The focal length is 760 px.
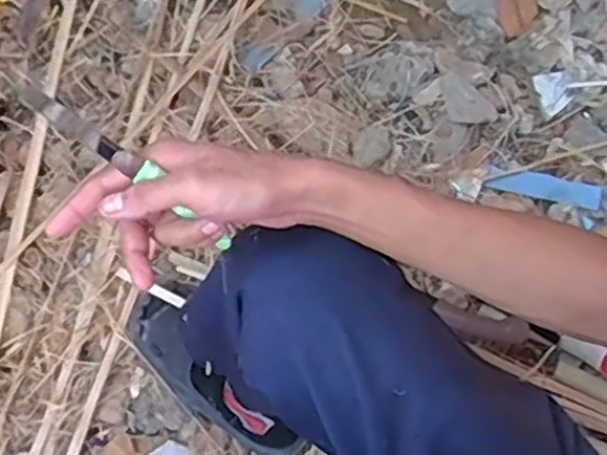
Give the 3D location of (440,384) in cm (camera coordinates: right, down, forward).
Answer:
(10.8, 12.4, 59.5)

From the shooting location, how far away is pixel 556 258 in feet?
1.767

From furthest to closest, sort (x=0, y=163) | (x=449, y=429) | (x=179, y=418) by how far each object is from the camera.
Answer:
1. (x=0, y=163)
2. (x=179, y=418)
3. (x=449, y=429)

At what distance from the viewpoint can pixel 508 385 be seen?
689 millimetres

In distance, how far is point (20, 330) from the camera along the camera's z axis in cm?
110.9

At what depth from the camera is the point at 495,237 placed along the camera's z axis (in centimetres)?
53.0

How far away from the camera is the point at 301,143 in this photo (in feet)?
4.150

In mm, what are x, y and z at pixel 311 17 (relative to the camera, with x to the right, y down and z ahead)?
(15, -377, 1359)

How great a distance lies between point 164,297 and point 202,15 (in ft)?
1.757

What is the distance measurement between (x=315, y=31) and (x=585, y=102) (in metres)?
0.493

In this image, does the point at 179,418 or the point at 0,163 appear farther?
the point at 0,163

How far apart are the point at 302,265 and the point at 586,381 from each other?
0.674m

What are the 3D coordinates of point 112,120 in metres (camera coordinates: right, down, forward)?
(-0.305, -0.172, 1.227)

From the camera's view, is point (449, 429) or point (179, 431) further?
point (179, 431)

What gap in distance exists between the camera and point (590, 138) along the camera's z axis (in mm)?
1275

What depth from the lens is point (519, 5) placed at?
1.392 metres

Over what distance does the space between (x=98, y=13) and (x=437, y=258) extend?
3.262 ft

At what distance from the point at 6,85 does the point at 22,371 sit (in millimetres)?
468

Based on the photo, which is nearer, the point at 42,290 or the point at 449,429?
the point at 449,429

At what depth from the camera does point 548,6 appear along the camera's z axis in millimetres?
1402

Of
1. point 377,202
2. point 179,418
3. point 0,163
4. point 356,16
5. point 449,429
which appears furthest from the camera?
point 356,16

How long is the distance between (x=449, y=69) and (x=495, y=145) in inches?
6.11

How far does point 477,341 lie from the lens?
3.576 feet
